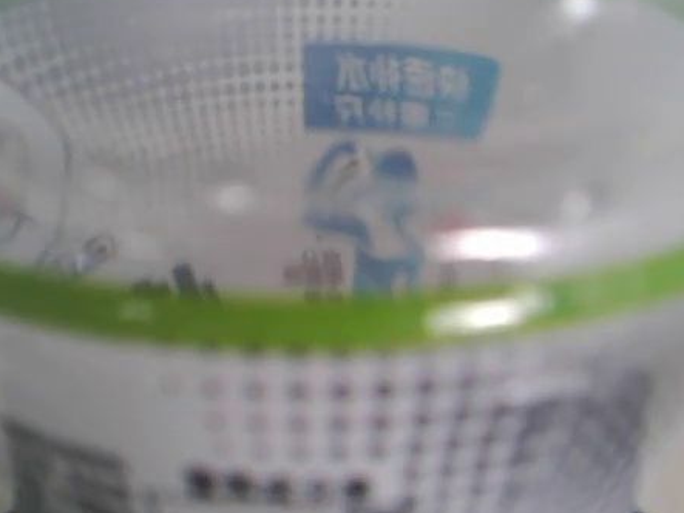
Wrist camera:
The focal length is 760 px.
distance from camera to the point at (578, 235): 29.3 cm
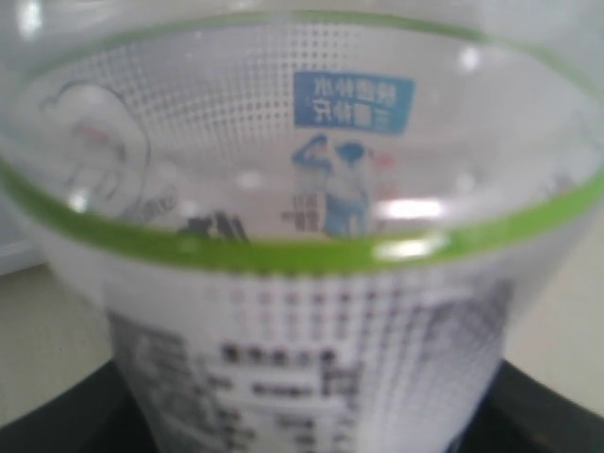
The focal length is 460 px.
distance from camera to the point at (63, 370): 16.8 cm
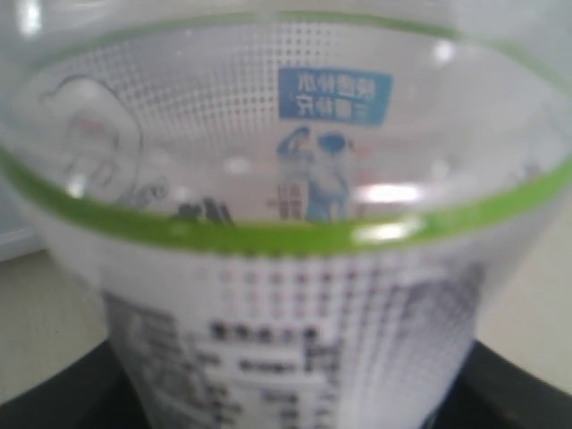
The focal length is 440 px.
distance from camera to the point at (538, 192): 29.5 cm
